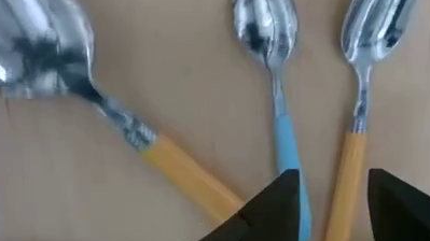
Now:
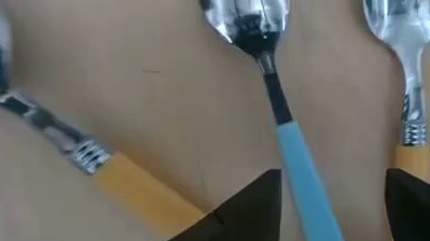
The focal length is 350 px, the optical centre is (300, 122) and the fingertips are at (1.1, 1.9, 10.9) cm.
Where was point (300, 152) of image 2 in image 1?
[289, 136]
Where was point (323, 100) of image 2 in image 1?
[304, 97]
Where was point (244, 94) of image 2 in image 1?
[252, 88]
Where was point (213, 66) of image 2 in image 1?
[233, 65]
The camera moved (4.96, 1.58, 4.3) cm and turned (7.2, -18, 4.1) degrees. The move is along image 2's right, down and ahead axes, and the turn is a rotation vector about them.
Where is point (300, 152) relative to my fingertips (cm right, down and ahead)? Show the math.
Match in image 1: (289, 136)
Lens distortion: small
Without the rotation = (289, 136) rotated by (-7.2, 18, -4.1) degrees = (405, 179)
Parallax in x = 405 - 300 = 105 px
Pixels from centre = 405 - 300 = 105 px
Depth = (focal length * move right - pixels from centre * move ahead) / parallax = (350 * 4.96 - 105 * 4.3) / 105 = (1736 - 451.5) / 105 = 1284.5 / 105 = 12.2 cm
Right of the camera = (x - centre x) * depth / focal length = (300 - 300) * 12.2 / 350 = 0.0 cm
Down from the camera = (y - centre y) * depth / focal length = (152 - 122) * 12.2 / 350 = 1.0 cm
Offset = (right, down, depth) - fingertips = (0.0, 1.0, 12.2) - (1.1, 1.9, 10.9) = (-1.1, -0.9, 1.3) cm
Would the fingertips close on that exact spot? no
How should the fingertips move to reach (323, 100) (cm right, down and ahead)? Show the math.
Match in image 1: (304, 97)
Lens distortion: small
Without the rotation = (304, 97) rotated by (-7.2, 18, -4.1) degrees = (418, 137)
Parallax in x = 418 - 323 = 95 px
Pixels from centre = 418 - 300 = 118 px
Depth = (focal length * move right - pixels from centre * move ahead) / parallax = (350 * 4.96 - 118 * 4.3) / 95 = (1736 - 507.4) / 95 = 1228.6 / 95 = 12.9 cm
Right of the camera = (x - centre x) * depth / focal length = (323 - 300) * 12.9 / 350 = 0.8 cm
Down from the camera = (y - centre y) * depth / focal length = (100 - 122) * 12.9 / 350 = -0.8 cm
Offset = (right, down, depth) - fingertips = (0.8, -0.8, 12.9) - (1.1, 1.9, 10.9) = (-0.3, -2.7, 2.0) cm
Would the fingertips close on that exact spot? no
